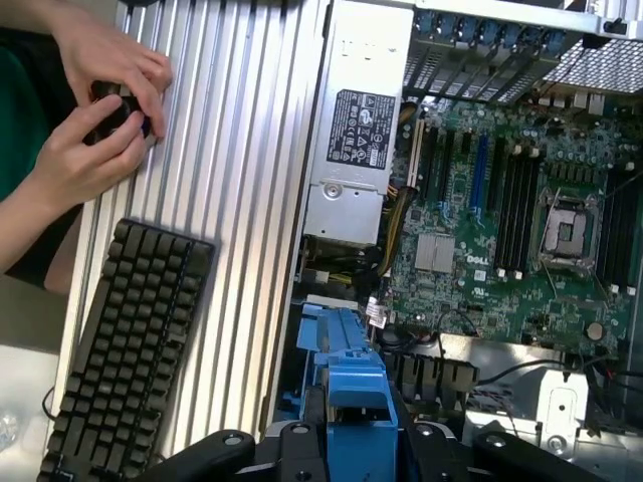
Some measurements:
[request] What is the depth value of the black keyboard at pixel x=125, y=341?
[A] 67.7 centimetres
[B] 99.3 centimetres
[C] 31.4 centimetres
[D] 46.1 centimetres
[reply] [D] 46.1 centimetres
[request] Camera-to-pixel x=446, y=168 range?
[A] 47.4 centimetres
[B] 30.4 centimetres
[reply] [A] 47.4 centimetres
[request] Judge whether pixel x=133, y=33 lies more than 40 centimetres away from the camera.
[A] Yes
[B] No
[reply] [A] Yes
[request] I'm wondering how far pixel x=133, y=33 is from the black keyboard at pixel x=125, y=341.
[A] 39.3 centimetres
[B] 11.6 centimetres
[C] 21.3 centimetres
[reply] [A] 39.3 centimetres
[request] Check: pixel x=410, y=293 nearer than 22 centimetres to camera?
[A] No
[B] Yes
[reply] [A] No
[request] Where along the depth axis is pixel x=165, y=286, counting from the camera?
[A] 46.2 centimetres
[B] 24.1 centimetres
[C] 12.5 centimetres
[D] 6.5 centimetres
[reply] [A] 46.2 centimetres
[request] How far apart, point to point, are pixel x=446, y=168 and pixel x=165, y=286?
[A] 18.4 centimetres
[B] 36.2 centimetres
[reply] [B] 36.2 centimetres
